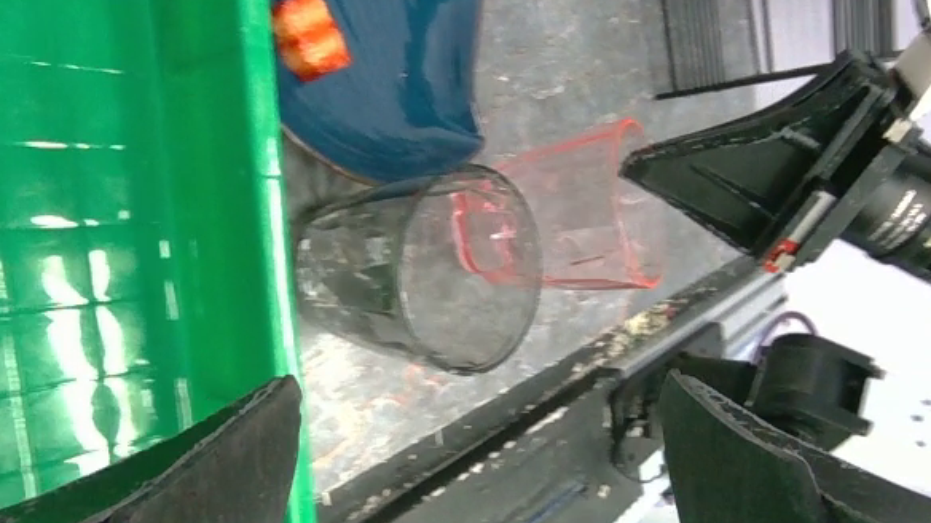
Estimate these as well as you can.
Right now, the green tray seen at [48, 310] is 0.175 m from the gripper tips.
